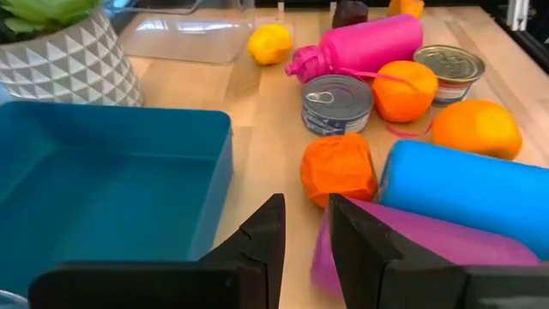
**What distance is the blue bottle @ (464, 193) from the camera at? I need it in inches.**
8.2 inches

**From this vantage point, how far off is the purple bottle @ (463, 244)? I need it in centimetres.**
18.0 centimetres

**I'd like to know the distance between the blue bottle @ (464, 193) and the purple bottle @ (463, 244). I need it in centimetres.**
4.5 centimetres

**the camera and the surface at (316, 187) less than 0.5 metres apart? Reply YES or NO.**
YES

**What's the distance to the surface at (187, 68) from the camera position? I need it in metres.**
0.451 metres

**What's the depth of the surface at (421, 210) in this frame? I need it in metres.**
0.220 metres

